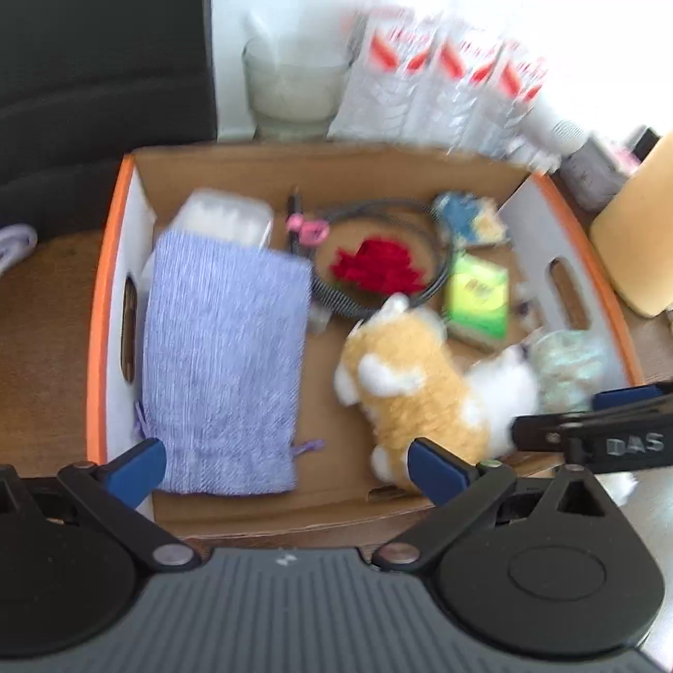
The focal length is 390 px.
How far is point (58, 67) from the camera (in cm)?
15.2
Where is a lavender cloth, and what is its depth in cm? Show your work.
Location: (228, 307)
Edges: (213, 493), (232, 243)
Apparent size = sqrt((232 - 213)^2 + (493 - 243)^2) = 251 px
True size: about 13.8 cm
Depth = focal length * true size / apparent size = 390 * 13.8 / 251 = 21.4 cm
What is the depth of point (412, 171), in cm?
26.8
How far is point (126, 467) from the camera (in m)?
0.106
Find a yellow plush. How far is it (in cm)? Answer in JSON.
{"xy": [397, 370], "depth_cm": 17.9}
